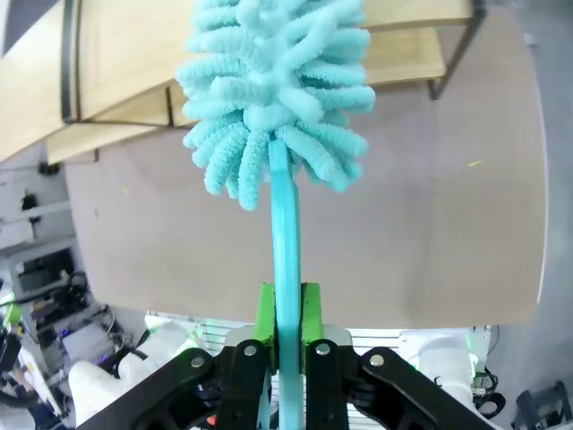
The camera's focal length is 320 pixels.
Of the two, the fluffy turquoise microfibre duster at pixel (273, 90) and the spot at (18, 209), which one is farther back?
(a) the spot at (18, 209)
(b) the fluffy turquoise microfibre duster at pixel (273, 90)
a
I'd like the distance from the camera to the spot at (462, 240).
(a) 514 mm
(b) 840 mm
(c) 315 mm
a
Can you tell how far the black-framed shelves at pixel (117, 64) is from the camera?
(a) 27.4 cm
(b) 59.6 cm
a
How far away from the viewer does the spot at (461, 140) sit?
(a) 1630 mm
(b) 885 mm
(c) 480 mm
c
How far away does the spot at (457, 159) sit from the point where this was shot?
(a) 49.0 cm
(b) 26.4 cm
a
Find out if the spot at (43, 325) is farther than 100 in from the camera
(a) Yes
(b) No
b
